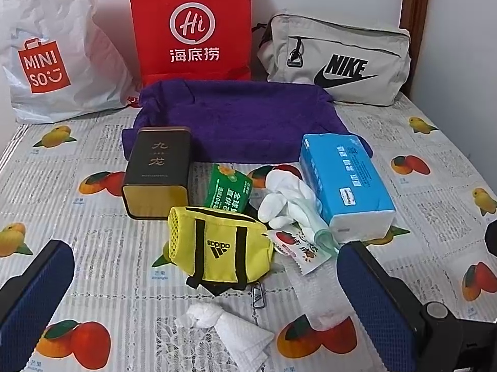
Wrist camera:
Q: Which way should a virtual pan shift the view, left or right, so that the dark tin box near (157, 171) drifts toward the centre?
A: left
Q: To crop away whatever lies beyond the blue tissue pack near (344, 183), on the side opposite the green packet near (226, 189), which edge of the image would you trim, right or left?
A: right
Q: To find the dark tin box near (157, 171) in a copy of this photo rotated 180 degrees, should you look on the left or right?
A: right
Q: Would a computed width ratio of the dark tin box near (157, 171) over the white MINISO bag near (47, 38) below one be a mistake?
A: no
